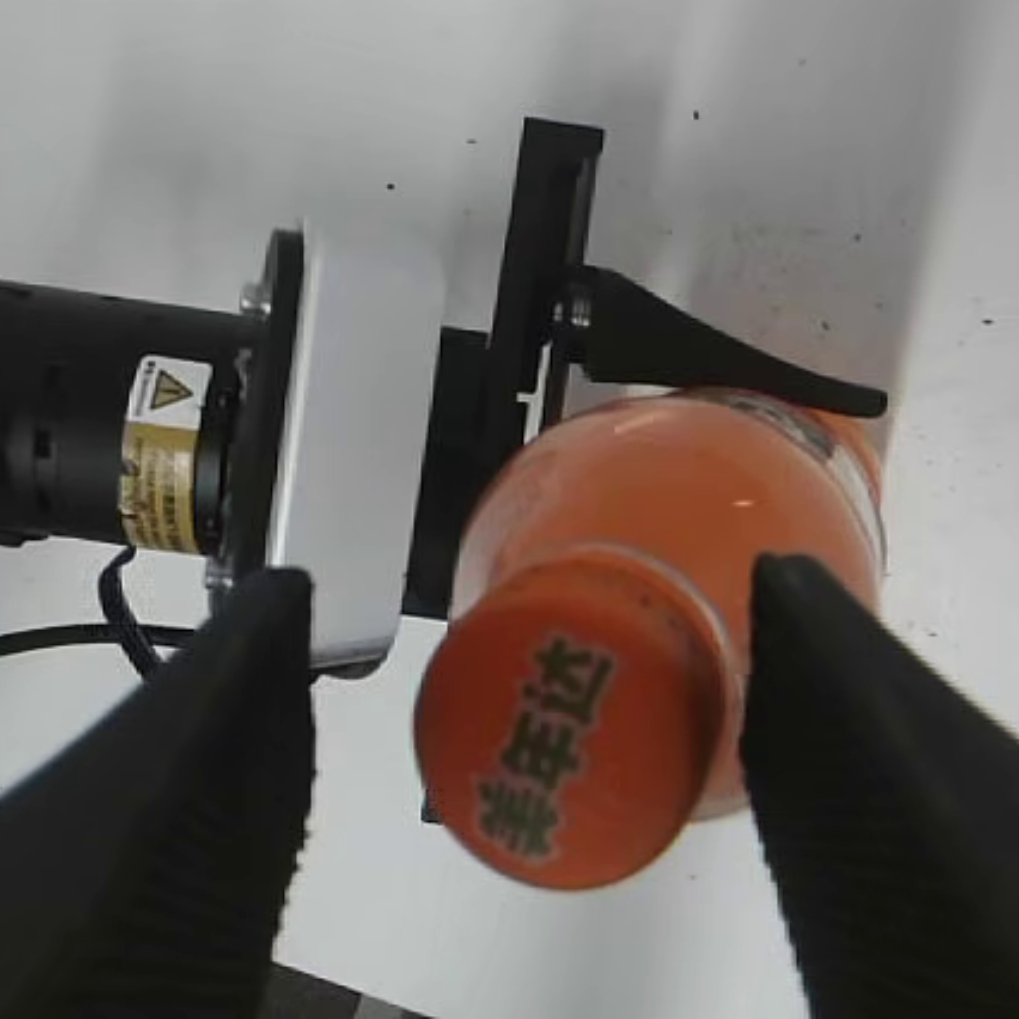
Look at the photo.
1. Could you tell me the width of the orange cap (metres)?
0.028 m
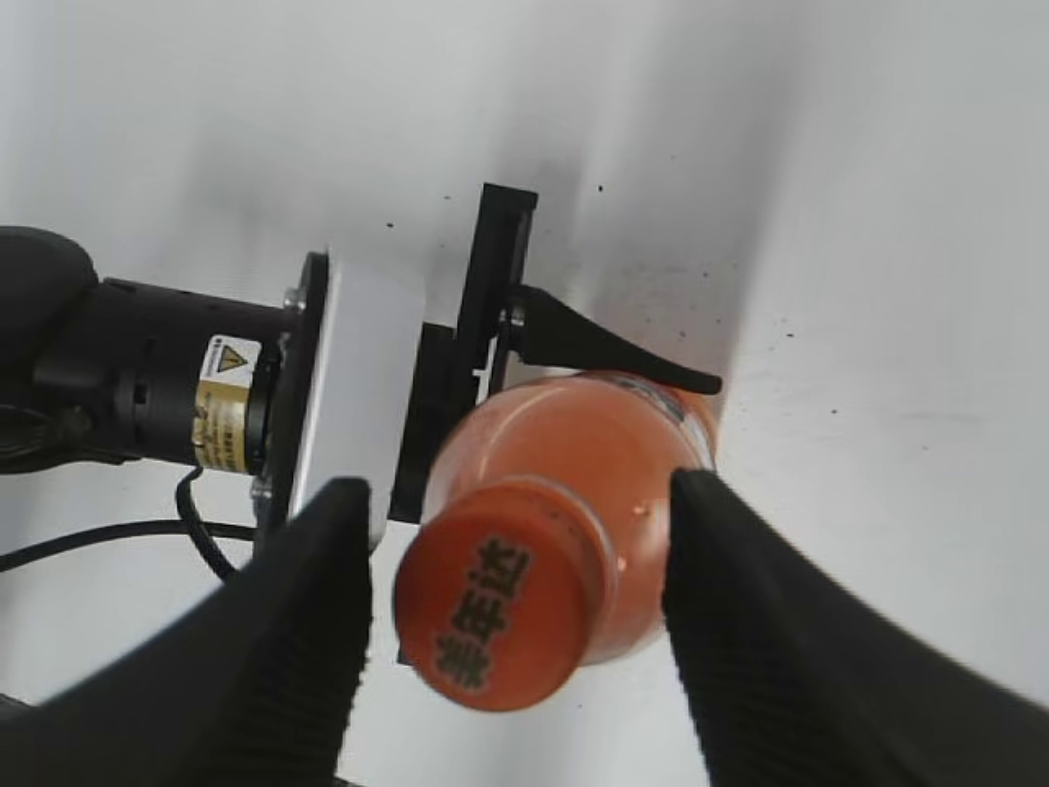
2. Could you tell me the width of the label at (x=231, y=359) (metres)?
0.015 m
